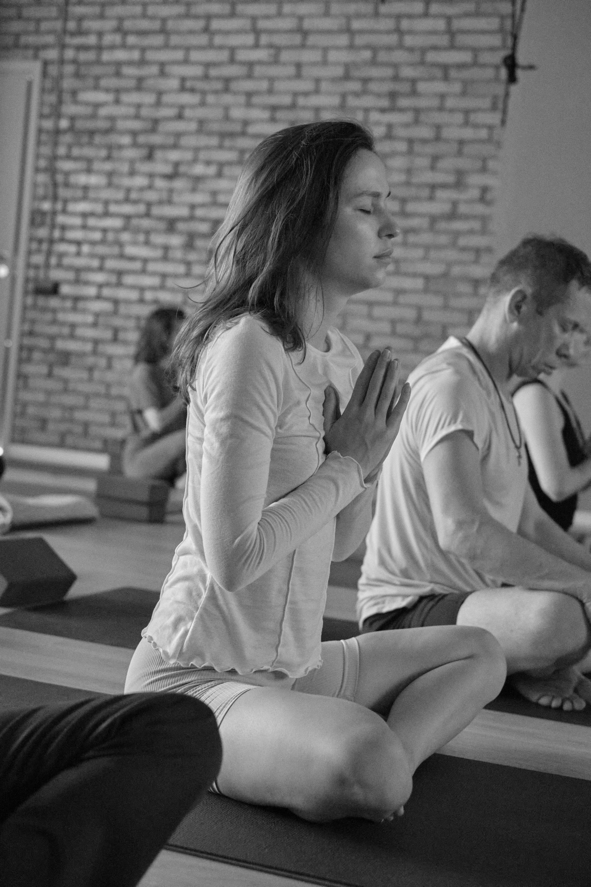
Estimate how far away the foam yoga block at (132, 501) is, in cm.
513.2
